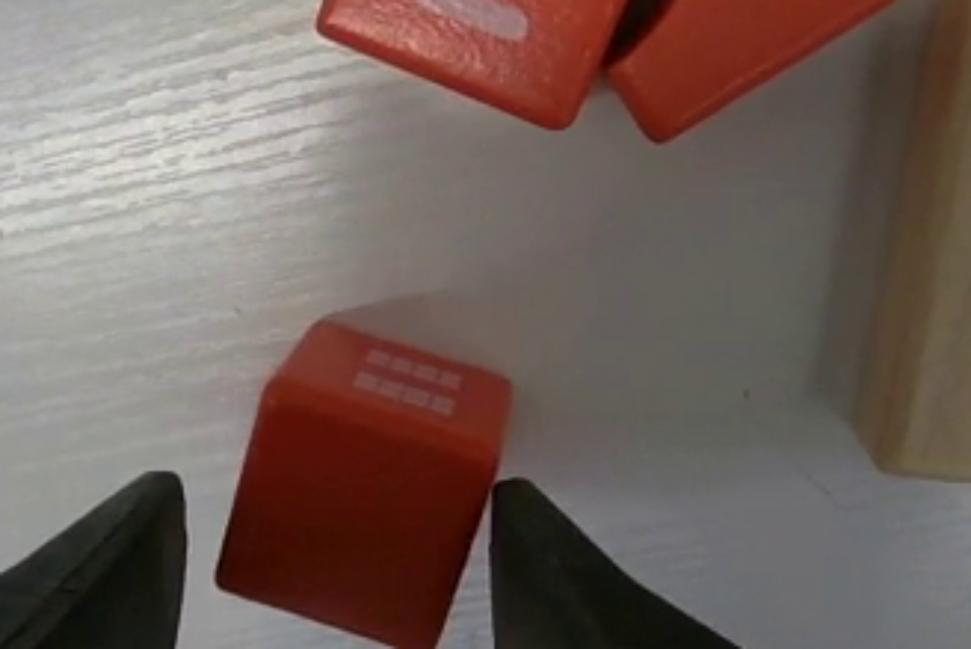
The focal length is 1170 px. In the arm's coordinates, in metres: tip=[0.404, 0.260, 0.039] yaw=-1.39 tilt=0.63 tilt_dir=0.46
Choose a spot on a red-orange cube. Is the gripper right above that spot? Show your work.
Red-orange cube: pixel (368, 475)
Spot straight below the gripper: (333, 505)
Error right in the image ≈ 0.006 m
Error up in the image ≈ 0.007 m
Image right, in the arm's axes = (cos(yaw), sin(yaw)) = (cos(-1.39), sin(-1.39)) = (0.180, -0.984)
Image up, in the arm's axes = (-sin(yaw), cos(yaw)) = (0.984, 0.180)
Move = error right × image right + error up × image up = 0.006 × (0.180, -0.984) + 0.007 × (0.984, 0.180) = (0.008, -0.005) m
Target = tip + move = (0.404, 0.260) + (0.008, -0.005) = (0.412, 0.255) m
Length of the move = √(0.008² + (-0.005)²) = 0.009 m
Lined up (within 0.02 m)? 0.009 < 0.02, so yes
